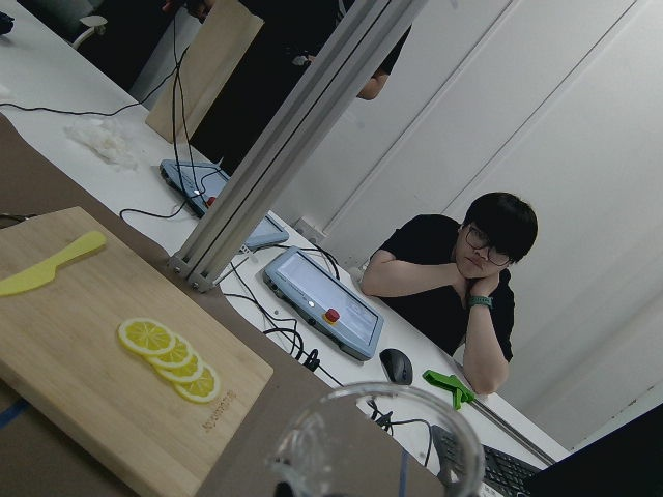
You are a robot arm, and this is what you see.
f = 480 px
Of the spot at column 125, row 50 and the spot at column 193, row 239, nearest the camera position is the spot at column 193, row 239.
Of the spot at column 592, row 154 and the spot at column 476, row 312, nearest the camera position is the spot at column 476, row 312.
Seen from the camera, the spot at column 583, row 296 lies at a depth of 2.50 m.
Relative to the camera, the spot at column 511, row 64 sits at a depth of 2.26 m.
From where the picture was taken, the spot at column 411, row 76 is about 2.35 m away.
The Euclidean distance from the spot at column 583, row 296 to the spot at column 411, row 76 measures 1.44 m.
